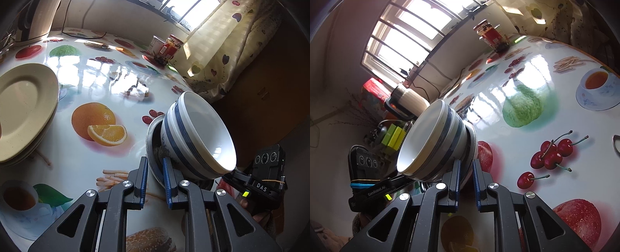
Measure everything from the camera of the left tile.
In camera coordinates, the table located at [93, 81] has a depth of 0.183m.
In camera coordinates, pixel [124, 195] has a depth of 0.069m.
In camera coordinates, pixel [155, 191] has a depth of 0.141m.
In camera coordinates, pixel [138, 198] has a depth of 0.069m.
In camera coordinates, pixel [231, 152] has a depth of 0.141m.
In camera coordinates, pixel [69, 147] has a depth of 0.110m.
